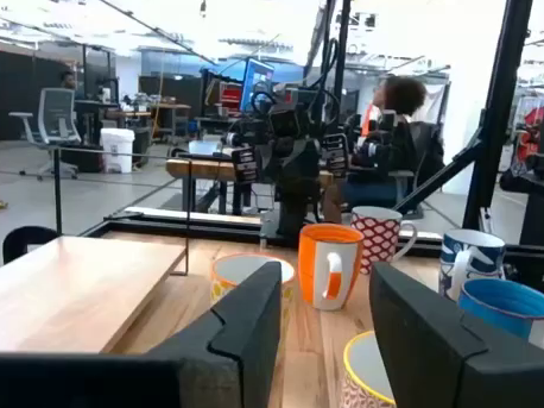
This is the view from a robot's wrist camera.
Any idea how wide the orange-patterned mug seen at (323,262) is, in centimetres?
around 8.0 centimetres

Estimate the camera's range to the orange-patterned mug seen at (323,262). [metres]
around 0.496 metres

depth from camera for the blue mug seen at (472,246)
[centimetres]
around 52.2 centimetres

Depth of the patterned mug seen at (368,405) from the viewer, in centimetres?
around 22.8 centimetres

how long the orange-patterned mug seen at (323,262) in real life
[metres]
around 0.117 metres

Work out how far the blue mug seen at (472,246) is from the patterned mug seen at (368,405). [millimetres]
around 360 millimetres

